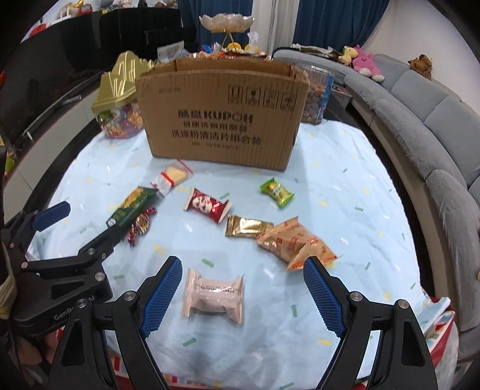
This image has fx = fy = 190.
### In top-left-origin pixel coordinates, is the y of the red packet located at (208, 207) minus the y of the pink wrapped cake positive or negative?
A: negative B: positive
A

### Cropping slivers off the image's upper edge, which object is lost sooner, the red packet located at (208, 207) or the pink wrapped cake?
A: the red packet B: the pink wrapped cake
A

